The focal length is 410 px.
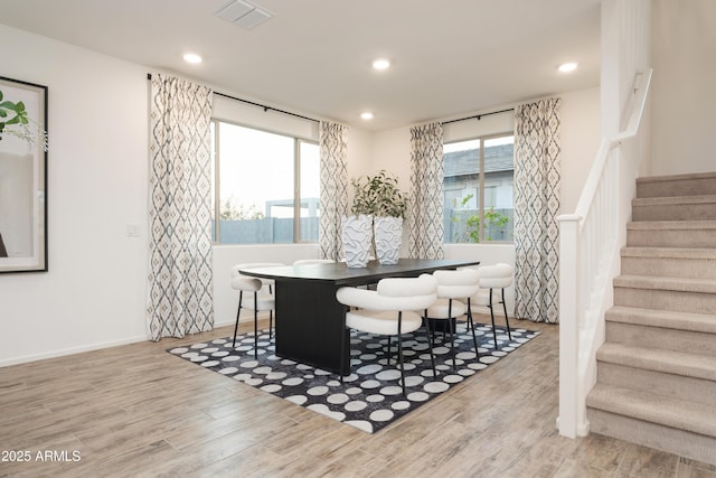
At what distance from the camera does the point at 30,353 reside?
335 cm

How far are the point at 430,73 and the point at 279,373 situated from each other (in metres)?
3.29

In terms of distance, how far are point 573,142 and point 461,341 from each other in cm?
275

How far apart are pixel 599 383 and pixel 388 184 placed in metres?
4.42

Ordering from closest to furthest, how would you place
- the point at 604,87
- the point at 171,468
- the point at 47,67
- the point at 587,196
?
the point at 171,468 < the point at 587,196 < the point at 604,87 < the point at 47,67

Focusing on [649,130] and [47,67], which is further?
[649,130]

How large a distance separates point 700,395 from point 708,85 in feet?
11.4

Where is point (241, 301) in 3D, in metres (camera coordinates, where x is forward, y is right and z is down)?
(3.61, -1.04, 0.56)

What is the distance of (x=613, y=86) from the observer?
2.80 m

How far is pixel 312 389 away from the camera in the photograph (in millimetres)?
2684

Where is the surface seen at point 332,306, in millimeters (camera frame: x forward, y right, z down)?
(2965, -184, 491)

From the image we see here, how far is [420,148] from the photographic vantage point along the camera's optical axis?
19.6 feet

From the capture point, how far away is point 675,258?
2.52 meters

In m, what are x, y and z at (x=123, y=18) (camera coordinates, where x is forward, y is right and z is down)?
(3.14, -1.82, -1.71)

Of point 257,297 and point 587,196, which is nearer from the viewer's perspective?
point 587,196

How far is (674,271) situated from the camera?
252cm

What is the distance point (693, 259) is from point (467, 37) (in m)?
2.37

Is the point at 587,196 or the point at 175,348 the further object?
the point at 175,348

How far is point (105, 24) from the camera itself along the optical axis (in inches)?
127

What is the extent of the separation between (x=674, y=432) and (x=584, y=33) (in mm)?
3072

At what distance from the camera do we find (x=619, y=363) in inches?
84.3

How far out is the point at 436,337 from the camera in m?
4.07

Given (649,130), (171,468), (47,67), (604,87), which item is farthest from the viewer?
(649,130)
